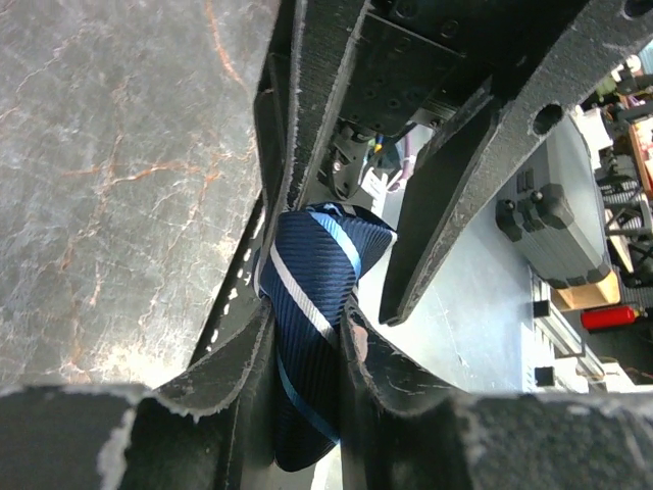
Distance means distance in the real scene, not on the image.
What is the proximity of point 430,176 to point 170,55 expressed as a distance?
253 millimetres

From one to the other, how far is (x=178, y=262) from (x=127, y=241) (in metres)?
0.035

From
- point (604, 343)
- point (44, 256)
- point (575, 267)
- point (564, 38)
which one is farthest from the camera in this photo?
point (604, 343)

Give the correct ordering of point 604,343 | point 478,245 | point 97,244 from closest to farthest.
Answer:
point 97,244 < point 478,245 < point 604,343

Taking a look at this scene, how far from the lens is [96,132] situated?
265mm

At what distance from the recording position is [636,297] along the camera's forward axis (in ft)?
8.643

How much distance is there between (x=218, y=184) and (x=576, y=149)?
718mm

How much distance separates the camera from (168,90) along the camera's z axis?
31.3cm

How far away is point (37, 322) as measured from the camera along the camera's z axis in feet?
0.710

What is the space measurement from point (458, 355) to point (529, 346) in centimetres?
20.4

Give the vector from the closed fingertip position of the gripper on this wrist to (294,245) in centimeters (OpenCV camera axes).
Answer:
(-0.2, -1.9, -3.6)

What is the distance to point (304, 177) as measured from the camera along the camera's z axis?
0.418 feet

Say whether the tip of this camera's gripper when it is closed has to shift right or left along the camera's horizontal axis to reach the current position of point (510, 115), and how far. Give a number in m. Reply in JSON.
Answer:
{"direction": "right", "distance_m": 0.059}

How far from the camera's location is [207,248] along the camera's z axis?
11.90 inches

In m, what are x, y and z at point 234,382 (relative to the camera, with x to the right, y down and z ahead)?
(-0.016, 0.024, 0.075)

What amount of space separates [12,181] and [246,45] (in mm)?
236

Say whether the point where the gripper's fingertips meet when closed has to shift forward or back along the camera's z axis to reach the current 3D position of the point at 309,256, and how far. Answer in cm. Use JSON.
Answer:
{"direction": "back", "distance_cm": 3.8}

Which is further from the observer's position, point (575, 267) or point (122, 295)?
point (575, 267)

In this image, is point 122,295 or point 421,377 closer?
point 421,377

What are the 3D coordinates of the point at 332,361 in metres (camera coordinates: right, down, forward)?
(0.001, 0.023, 0.087)

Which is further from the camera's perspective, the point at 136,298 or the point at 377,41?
the point at 136,298

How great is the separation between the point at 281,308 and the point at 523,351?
23.42 inches

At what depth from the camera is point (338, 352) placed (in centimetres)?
9.1

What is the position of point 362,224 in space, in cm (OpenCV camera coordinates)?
(0.9, -0.5, 11.6)

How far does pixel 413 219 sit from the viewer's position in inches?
6.25

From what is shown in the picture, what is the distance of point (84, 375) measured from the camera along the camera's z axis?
22.6 cm

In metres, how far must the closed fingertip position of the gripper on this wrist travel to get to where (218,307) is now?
0.163
